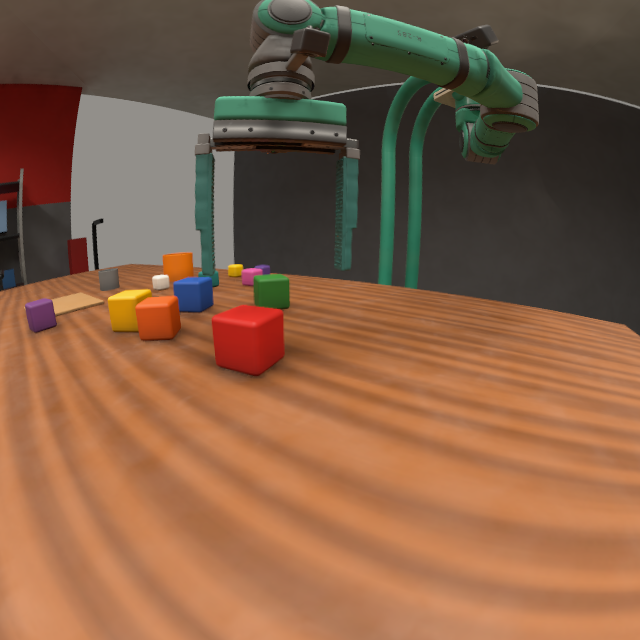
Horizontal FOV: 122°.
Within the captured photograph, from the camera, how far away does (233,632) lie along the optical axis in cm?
7.1

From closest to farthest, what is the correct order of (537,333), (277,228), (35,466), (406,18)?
1. (35,466)
2. (537,333)
3. (406,18)
4. (277,228)

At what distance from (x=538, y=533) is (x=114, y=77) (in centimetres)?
519.0

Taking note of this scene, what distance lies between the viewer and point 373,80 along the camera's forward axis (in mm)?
3488

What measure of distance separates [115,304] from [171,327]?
119mm

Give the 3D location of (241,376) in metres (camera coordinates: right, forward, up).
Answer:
(-0.081, 0.301, -0.059)

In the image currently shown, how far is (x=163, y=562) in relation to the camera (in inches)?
3.91

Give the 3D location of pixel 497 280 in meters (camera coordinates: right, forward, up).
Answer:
(2.528, 3.740, 0.563)

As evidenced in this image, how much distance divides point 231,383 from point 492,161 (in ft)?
2.987

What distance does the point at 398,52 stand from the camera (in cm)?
23.6

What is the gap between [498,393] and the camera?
0.857ft

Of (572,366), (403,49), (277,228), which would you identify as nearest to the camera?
(403,49)

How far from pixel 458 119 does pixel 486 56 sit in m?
0.556

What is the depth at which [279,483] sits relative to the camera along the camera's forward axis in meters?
0.165

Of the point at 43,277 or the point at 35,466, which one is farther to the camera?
the point at 43,277

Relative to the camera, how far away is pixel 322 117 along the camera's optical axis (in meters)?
0.245

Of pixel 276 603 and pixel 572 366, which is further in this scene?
pixel 572 366

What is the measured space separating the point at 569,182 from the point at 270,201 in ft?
16.668

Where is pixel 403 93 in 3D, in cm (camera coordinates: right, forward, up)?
(32.6, 90.8, 88.4)

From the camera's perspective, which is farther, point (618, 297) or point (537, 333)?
point (618, 297)

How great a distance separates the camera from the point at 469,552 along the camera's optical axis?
108mm

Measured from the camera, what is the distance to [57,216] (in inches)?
110.36

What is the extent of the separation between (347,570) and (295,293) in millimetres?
625
